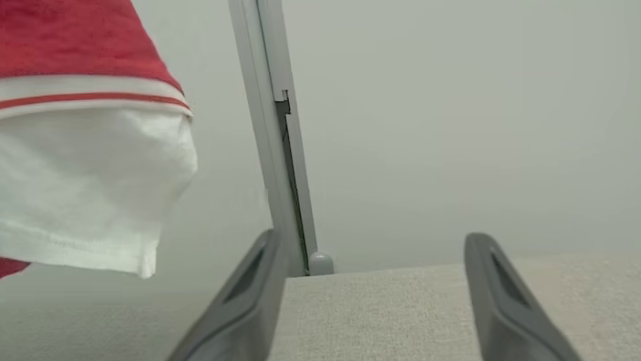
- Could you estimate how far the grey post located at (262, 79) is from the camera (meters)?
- 0.644 m
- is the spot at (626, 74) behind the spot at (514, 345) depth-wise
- Yes
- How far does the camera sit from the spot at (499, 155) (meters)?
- 0.626 m
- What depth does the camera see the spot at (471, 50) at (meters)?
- 0.587 m
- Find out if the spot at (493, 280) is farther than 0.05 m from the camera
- Yes
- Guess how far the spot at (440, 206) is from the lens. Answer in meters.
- 0.663 m
